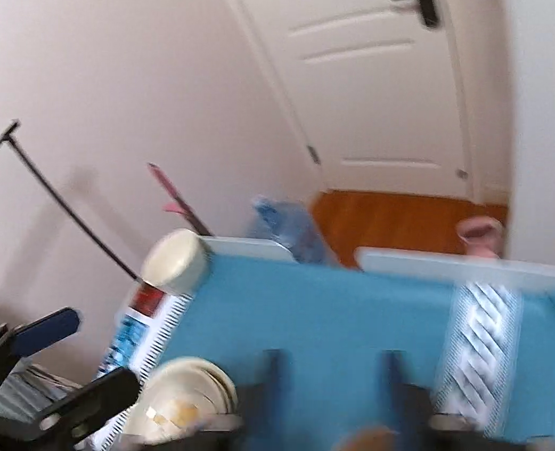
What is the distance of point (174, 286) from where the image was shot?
49.1cm

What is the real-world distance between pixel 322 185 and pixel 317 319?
1.474 meters

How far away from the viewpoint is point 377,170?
60.12 inches

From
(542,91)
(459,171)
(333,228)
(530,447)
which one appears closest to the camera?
(530,447)

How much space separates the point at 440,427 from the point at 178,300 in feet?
1.632

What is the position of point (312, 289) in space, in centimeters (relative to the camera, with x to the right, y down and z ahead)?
(4.4, 8.1, 40.8)

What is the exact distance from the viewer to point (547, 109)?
1.032 ft

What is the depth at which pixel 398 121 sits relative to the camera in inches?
49.56

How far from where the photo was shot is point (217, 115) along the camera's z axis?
1194mm

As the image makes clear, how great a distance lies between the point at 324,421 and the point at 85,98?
39.09 inches

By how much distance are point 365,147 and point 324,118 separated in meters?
0.229

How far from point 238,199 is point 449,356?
3.787 ft

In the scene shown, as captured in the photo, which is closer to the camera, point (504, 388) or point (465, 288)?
point (504, 388)

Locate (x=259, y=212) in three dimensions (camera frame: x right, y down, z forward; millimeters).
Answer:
(-66, -45, 1175)

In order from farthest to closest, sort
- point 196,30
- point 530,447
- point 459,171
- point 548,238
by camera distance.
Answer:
1. point 459,171
2. point 196,30
3. point 548,238
4. point 530,447

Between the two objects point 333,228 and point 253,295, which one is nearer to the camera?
point 253,295

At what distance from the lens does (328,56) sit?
3.860 feet

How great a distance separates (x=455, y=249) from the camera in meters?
1.212

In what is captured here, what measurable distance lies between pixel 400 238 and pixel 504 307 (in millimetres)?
1146

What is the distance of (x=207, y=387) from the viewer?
1.140 feet

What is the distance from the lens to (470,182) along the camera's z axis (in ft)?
4.190

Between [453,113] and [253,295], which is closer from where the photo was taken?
[253,295]

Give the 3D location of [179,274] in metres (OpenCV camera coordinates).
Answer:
(-0.150, 0.070, 0.481)
